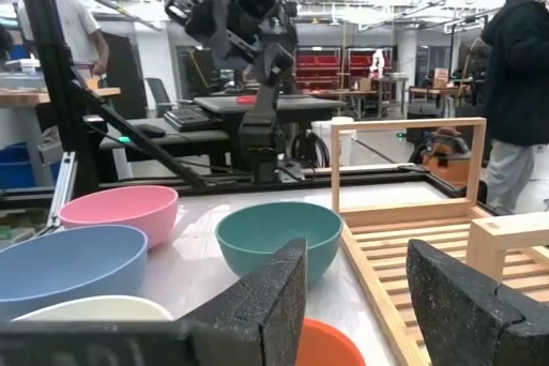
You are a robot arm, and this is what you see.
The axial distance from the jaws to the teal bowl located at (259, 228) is 33 cm.
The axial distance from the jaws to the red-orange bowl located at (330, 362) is 11 cm.
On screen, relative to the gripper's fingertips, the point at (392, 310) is lower.
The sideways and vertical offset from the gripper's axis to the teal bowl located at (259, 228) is 10 cm to the left and 15 cm down.
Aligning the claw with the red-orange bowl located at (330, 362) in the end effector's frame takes 1 cm to the left and 16 cm down.
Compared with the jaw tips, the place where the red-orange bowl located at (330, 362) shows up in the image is lower.
